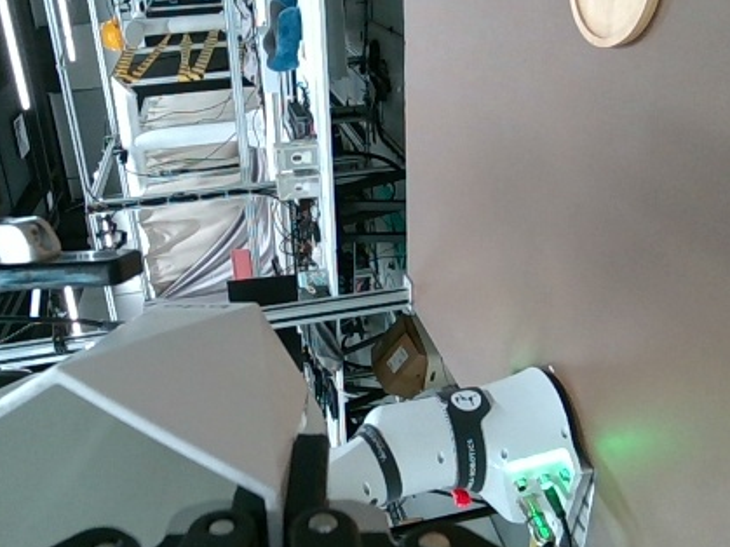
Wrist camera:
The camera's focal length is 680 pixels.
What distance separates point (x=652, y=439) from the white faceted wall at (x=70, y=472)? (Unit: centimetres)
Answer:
65.8
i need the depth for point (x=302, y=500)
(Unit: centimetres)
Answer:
13.2
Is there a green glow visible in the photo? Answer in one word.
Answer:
Yes
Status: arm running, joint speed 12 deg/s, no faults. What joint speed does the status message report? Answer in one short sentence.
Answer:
The reported joint speed is 12 deg/s.
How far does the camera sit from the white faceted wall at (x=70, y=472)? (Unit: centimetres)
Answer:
17.7
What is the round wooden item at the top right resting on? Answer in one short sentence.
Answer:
It is resting on the plain, brownish-grey tabletop.
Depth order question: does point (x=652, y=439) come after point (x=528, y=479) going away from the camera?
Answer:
no
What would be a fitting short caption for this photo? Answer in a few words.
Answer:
White robot arm beside a table
